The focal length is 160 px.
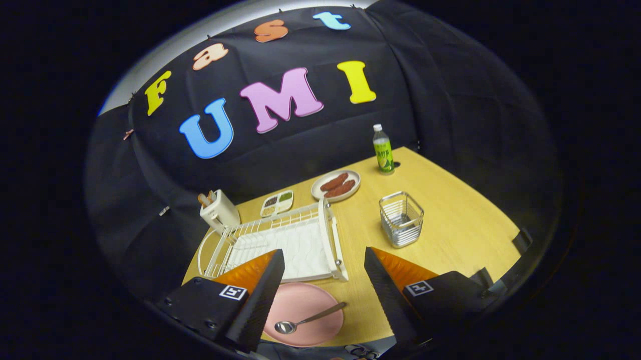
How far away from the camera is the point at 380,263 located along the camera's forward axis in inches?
4.23

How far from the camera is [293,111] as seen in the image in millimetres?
701

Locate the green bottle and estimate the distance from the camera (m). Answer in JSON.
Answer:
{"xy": [382, 150], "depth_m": 0.537}

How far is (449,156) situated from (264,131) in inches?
40.64

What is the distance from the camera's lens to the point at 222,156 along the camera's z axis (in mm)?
734

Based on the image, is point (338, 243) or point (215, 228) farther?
point (215, 228)

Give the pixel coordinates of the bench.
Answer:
[460,235]

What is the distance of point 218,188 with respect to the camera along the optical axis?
81.8 cm

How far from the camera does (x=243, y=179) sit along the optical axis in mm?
819

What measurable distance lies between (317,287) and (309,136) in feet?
2.388

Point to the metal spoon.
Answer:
[306, 320]

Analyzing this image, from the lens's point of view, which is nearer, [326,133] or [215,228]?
[215,228]

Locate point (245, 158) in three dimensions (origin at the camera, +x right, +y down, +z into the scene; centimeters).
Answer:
(-40.5, -16.8, 76.6)

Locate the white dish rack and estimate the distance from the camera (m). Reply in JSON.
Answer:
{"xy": [280, 240], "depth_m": 0.473}

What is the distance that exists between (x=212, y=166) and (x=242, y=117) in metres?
0.349

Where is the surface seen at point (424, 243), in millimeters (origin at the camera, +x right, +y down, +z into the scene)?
(224, 146, 297)

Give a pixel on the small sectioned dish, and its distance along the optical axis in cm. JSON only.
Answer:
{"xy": [277, 203], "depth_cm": 67.3}

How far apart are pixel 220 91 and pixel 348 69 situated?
0.666 m

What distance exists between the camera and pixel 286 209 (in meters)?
0.613

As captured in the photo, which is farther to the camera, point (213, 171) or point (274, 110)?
point (213, 171)

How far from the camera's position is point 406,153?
0.673m

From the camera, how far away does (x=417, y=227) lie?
0.931ft

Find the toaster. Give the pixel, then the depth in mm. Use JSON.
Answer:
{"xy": [219, 210], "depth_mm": 558}
